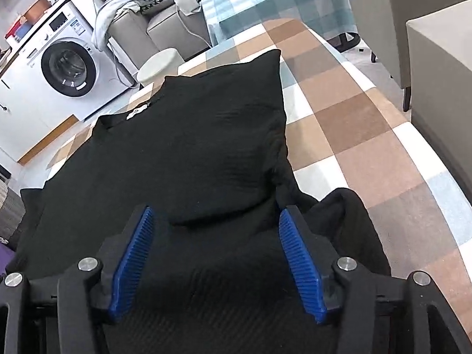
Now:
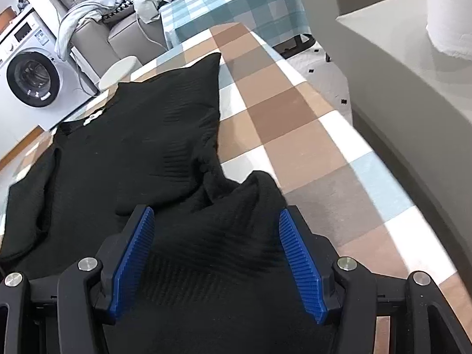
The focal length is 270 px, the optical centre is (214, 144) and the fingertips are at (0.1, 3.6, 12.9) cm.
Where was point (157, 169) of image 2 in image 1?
[216, 175]
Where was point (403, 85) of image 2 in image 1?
out of view
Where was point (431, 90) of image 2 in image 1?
out of view
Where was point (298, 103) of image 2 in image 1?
[369, 111]
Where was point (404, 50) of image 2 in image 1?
out of view
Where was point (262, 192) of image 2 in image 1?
[349, 213]
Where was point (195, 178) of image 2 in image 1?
[265, 189]
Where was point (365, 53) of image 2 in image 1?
[437, 62]
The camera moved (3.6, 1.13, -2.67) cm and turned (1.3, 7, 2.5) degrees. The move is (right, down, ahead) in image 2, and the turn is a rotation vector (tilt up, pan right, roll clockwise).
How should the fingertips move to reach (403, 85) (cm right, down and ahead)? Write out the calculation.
In image 1: out of view, so can't triangulate
Depth ≈ 20.9 cm
Right of the camera ≈ 18.3 cm
Down from the camera ≈ -5.8 cm
From the fingertips = (right, down, depth) − fingertips = (18.3, -5.8, 20.9) − (0.1, 3.6, 12.9) = (18.2, -9.4, 8.0) cm
Would the fingertips close on that exact spot? no
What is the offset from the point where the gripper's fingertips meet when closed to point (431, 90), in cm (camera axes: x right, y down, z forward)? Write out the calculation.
In image 1: out of view, so can't triangulate
Depth ≈ 16.7 cm
Right of the camera ≈ 18.2 cm
Down from the camera ≈ -4.5 cm
From the fingertips = (right, down, depth) − fingertips = (18.2, -4.5, 16.7) − (0.1, 3.6, 12.9) = (18.1, -8.1, 3.8) cm
Would the fingertips close on that exact spot? no
